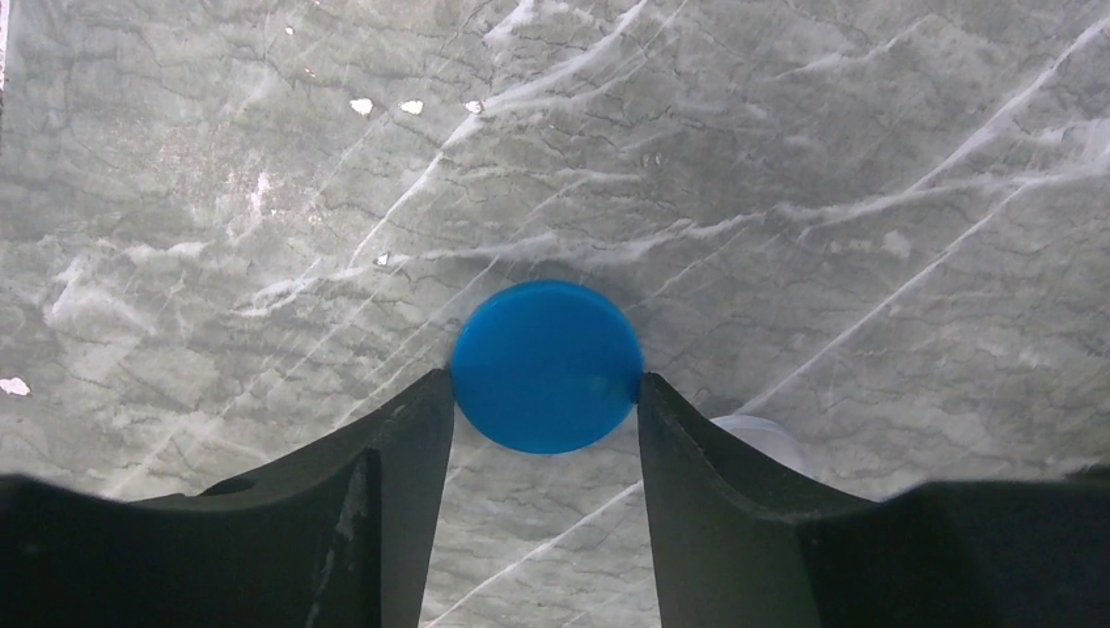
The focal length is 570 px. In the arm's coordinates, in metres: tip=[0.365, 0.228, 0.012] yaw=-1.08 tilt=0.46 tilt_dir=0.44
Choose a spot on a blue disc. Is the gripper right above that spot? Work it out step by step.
Blue disc: pixel (549, 356)
Spot straight below the gripper: (543, 382)
Offset right in the image ≈ 0.002 m
Offset up in the image ≈ 0.009 m
Image right, in the arm's axes = (cos(yaw), sin(yaw)) = (cos(-1.08), sin(-1.08)) = (0.471, -0.882)
Image up, in the arm's axes = (-sin(yaw), cos(yaw)) = (0.882, 0.471)
Move = offset right · image right + offset up · image up = 0.002 · (0.471, -0.882) + 0.009 · (0.882, 0.471) = (0.009, 0.002) m
New position = tip + move = (0.365, 0.228) + (0.009, 0.002) = (0.374, 0.230) m
Distance to move = √(0.009² + 0.002²) = 0.009 m
Lined up (within 0.02 m)? 0.009 < 0.02, so yes
